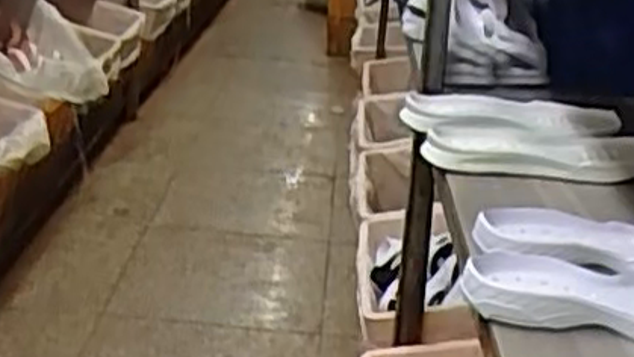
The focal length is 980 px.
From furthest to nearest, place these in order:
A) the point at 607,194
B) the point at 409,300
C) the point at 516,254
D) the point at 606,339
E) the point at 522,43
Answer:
the point at 409,300 > the point at 522,43 > the point at 607,194 > the point at 516,254 > the point at 606,339

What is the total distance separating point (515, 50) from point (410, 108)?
297 millimetres

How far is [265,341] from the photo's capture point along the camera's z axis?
2.729m

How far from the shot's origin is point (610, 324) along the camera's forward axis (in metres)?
0.866

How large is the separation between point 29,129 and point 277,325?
905 mm

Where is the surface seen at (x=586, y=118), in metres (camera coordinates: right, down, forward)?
(0.397, -0.088, 1.440)

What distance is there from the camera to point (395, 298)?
1.842m

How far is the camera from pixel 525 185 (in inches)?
49.12

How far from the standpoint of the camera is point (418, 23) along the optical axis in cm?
203.0

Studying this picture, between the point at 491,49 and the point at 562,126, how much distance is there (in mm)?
275

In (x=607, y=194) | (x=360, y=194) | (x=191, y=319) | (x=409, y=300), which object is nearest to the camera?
(x=607, y=194)

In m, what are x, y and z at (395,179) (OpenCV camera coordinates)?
(0.208, 0.002, 2.582)

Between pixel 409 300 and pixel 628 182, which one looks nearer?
pixel 628 182

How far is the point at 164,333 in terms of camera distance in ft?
8.921

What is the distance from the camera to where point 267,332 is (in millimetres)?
2756

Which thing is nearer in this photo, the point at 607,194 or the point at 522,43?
the point at 607,194

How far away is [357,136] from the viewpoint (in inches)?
110.84

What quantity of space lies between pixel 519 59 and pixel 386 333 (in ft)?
1.905

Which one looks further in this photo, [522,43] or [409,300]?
[409,300]

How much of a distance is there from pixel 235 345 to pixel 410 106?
134.3 centimetres

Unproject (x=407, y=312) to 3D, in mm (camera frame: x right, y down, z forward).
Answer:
(168, 247, 1813)

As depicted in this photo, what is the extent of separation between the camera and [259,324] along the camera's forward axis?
2762mm

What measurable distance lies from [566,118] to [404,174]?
1.194m
